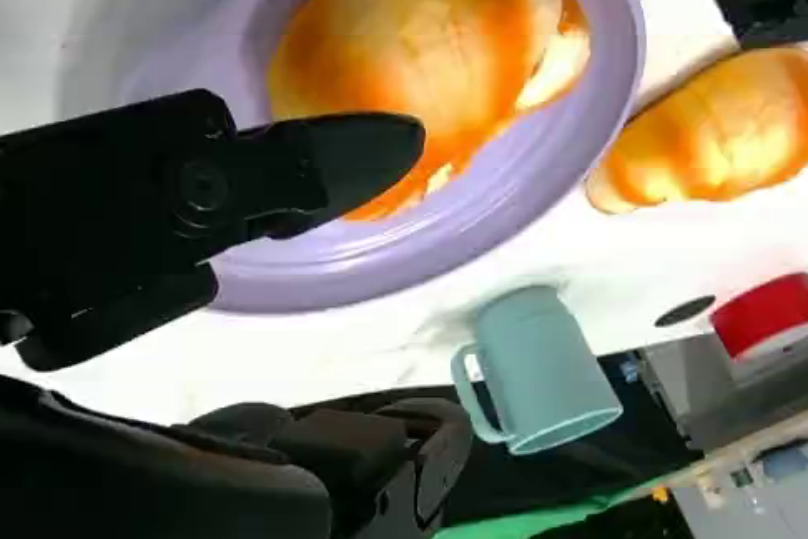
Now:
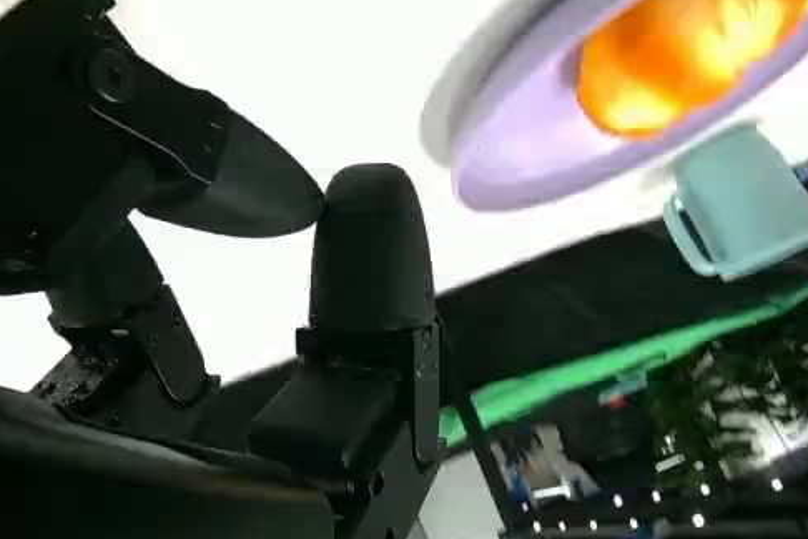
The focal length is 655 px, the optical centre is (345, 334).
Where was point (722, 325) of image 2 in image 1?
[550, 517]
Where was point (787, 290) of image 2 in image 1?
[611, 490]
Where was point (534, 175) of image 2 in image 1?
[268, 278]
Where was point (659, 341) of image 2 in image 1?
[485, 527]
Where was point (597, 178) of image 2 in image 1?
[351, 300]
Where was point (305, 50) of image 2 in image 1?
out of view
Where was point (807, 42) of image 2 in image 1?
[573, 173]
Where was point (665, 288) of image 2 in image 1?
[492, 471]
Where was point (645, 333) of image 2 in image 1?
[467, 517]
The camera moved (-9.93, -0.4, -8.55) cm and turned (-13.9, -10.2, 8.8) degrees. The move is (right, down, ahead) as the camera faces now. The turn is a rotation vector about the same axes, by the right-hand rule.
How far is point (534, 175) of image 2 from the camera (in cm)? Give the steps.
In image 1: (268, 278)
Lens distortion: small
With the camera's turn undone = (268, 278) rotated by (13.9, 10.2, -8.8) degrees = (364, 116)
Shift in x = 364 - 534 = -170 px
Pixels from centre = 364 - 345 = 19 px
Depth = (focal length * move right - pixels from centre * move ahead) / shift = (655 * (-9.93) - 19 * (-8.55)) / (-170) = (-6504.15 - (-162.45)) / (-170) = -6341.7 / (-170) = 37.3 cm
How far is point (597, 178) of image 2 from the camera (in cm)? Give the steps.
In image 1: (351, 300)
Lens distortion: small
With the camera's turn undone = (351, 300) rotated by (13.9, 10.2, -8.8) degrees = (454, 124)
Shift in x = 454 - 597 = -143 px
Pixels from centre = 454 - 345 = 109 px
Depth = (focal length * move right - pixels from centre * move ahead) / shift = (655 * (-9.93) - 109 * (-8.55)) / (-143) = (-6504.15 - (-931.95)) / (-143) = -5572.2 / (-143) = 39.0 cm
